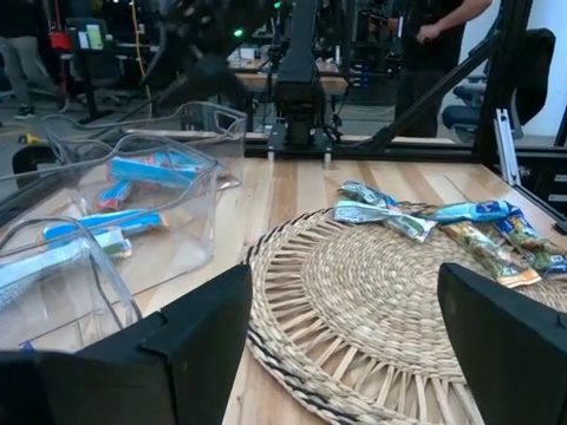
- Camera-to-point at (483, 197) range, in cm? Just the number.
= 57.5
- Does the point at (466, 141) sit beyond the 50 centimetres mark from the camera?
= Yes.
- Could you estimate how far the point at (404, 357) is from the camera, in cm? Just the number.
= 28.1
